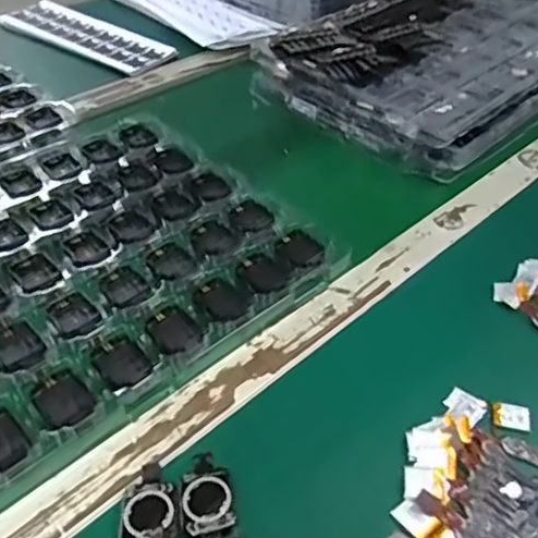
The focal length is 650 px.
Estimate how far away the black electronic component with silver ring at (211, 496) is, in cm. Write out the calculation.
Edge pixels: (202, 453), (210, 537)
Actual span ≈ 5.2 cm
Span in the image = sqrt((210 - 202)^2 + (537 - 453)^2) = 84 px
Depth = focal length * actual span / span in the image = 650 * 5.2 / 84 = 40.2 cm
